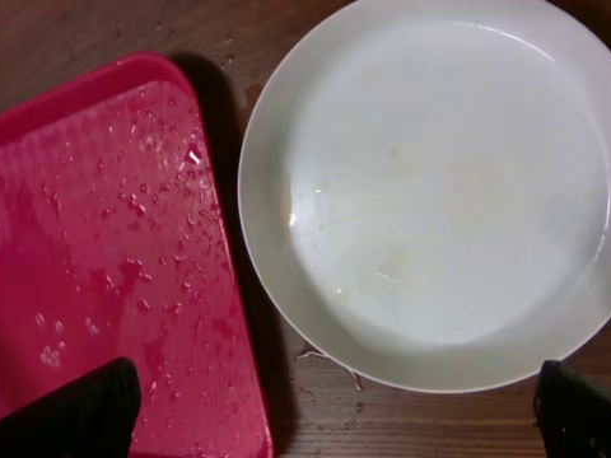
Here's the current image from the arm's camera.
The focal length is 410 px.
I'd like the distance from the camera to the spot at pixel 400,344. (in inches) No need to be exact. It's 9 inches away.
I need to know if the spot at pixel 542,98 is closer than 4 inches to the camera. no
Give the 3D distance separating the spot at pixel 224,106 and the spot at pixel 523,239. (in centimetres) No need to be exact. The distance is about 19 centimetres.
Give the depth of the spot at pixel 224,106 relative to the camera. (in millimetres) I'd estimate 260 millimetres.
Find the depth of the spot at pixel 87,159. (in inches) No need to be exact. I'd estimate 12 inches.
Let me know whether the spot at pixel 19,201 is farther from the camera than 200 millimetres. yes
